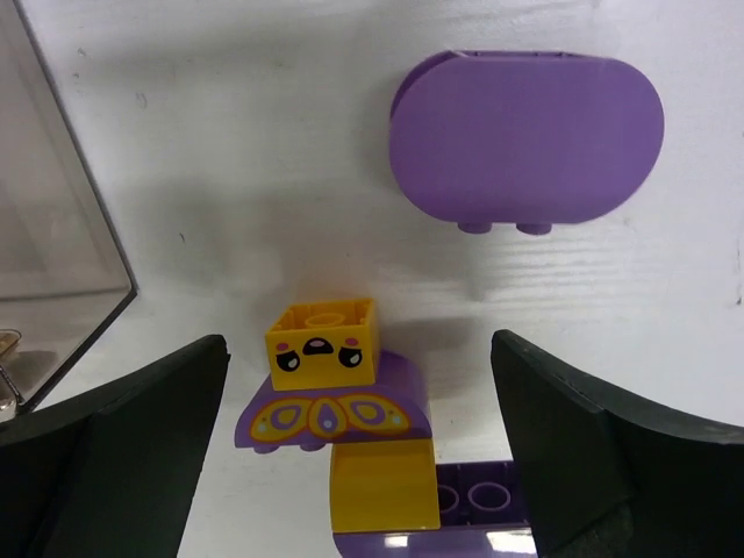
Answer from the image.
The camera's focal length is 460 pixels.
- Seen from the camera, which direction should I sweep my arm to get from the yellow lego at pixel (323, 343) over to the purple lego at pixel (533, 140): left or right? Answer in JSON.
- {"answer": "right"}
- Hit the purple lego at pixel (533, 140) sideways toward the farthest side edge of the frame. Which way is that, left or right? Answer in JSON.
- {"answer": "left"}
